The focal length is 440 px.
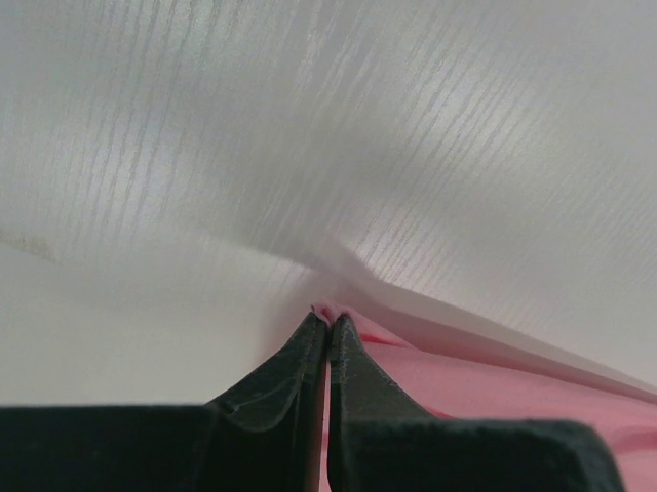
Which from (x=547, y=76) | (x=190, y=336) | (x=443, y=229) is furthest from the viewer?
(x=190, y=336)

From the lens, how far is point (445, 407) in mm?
176

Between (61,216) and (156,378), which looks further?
(156,378)

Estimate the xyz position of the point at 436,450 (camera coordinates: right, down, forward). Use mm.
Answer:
(8, 15, 31)

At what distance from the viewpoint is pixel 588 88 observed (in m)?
0.136

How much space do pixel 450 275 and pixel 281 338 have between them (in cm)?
7.3

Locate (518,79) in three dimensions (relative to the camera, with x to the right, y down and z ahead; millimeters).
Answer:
(60, -53, 135)

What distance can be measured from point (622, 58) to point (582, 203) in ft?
0.161

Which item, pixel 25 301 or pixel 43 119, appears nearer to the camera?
pixel 43 119

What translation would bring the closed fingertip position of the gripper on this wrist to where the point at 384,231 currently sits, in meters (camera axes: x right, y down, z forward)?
(0.019, -0.031, 0.011)

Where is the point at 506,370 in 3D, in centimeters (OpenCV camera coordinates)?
(7.6, 5.3, 18.3)

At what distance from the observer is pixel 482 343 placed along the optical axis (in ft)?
0.606

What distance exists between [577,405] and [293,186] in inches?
6.33

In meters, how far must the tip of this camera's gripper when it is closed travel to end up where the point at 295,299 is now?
0.028

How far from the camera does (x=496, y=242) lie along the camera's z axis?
16.3 centimetres

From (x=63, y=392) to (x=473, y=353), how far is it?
0.176 metres

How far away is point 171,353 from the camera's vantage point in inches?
7.24

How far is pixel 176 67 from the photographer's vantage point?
0.433 ft

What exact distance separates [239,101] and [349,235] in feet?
0.190

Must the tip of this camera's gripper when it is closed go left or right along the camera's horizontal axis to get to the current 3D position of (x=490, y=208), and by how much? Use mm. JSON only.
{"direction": "right", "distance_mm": 57}

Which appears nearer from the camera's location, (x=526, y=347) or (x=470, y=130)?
(x=470, y=130)

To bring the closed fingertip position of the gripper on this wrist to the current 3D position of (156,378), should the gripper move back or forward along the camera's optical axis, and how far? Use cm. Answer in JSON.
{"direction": "forward", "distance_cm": 4.2}

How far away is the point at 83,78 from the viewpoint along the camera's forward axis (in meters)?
0.133

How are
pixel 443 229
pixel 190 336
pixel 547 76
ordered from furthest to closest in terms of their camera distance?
pixel 190 336 > pixel 443 229 > pixel 547 76

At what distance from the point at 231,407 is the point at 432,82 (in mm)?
110

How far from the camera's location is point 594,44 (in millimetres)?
130

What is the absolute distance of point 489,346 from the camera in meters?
0.186
